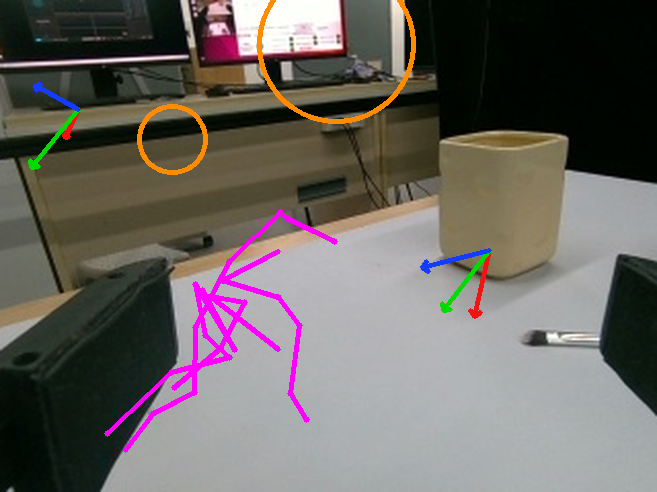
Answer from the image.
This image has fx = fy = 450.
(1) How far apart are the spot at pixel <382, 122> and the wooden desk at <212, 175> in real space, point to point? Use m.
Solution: approx. 0.69 m
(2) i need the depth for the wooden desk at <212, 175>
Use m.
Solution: approx. 1.47 m
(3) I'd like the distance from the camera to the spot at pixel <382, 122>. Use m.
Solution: approx. 1.73 m
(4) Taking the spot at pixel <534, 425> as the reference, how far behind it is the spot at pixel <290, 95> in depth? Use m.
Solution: approx. 1.24 m
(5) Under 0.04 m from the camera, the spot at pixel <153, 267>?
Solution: no
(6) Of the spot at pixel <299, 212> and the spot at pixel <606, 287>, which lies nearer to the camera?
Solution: the spot at pixel <606, 287>
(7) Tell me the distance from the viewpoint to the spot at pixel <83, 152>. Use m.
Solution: approx. 1.26 m
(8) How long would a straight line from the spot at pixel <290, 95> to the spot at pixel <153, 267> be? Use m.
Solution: approx. 1.47 m
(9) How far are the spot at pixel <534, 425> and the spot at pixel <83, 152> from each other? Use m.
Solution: approx. 1.36 m
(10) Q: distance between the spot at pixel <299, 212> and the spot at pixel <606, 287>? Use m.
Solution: approx. 2.32 m
